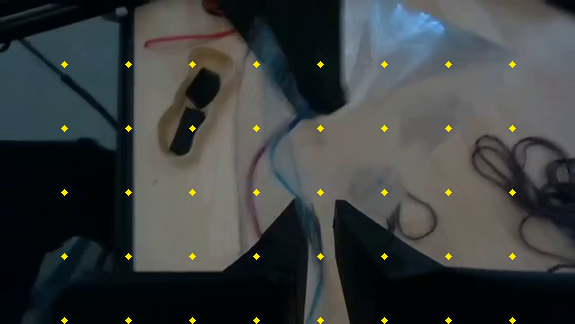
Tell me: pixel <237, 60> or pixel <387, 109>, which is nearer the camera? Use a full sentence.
Of the two, pixel <237, 60> and pixel <387, 109>, the one nearest the camera is pixel <387, 109>.
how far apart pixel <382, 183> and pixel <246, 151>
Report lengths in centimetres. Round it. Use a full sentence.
The distance separating pixel <382, 183> and pixel <246, 151> is roughly 14 cm.
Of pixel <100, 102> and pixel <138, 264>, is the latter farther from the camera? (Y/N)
N
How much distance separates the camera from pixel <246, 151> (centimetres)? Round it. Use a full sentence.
The camera depth at pixel <246, 151> is 30 cm.
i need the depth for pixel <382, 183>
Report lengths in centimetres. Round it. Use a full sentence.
The distance between the lens and pixel <382, 183> is 27 cm.
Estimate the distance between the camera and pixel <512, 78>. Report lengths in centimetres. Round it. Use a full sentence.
In camera coordinates, pixel <512, 78> has a depth of 29 cm.
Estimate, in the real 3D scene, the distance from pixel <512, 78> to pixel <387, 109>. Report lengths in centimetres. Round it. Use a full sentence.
Pixel <512, 78> and pixel <387, 109> sit about 13 cm from each other.
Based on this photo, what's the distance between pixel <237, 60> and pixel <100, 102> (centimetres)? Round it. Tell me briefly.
Straight-line distance, pixel <237, 60> to pixel <100, 102>: 18 cm.
